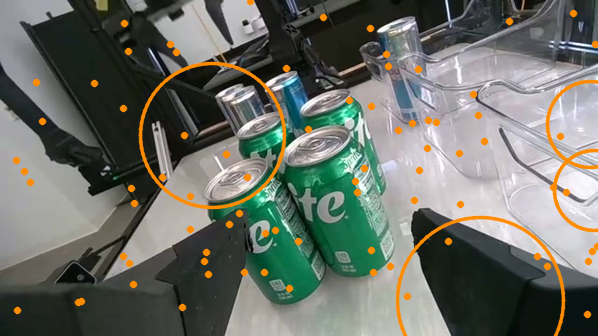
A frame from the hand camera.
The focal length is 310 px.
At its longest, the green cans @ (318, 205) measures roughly 0.128 m.
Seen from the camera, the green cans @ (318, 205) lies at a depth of 0.219 m.
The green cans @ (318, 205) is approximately 0.060 m in width.
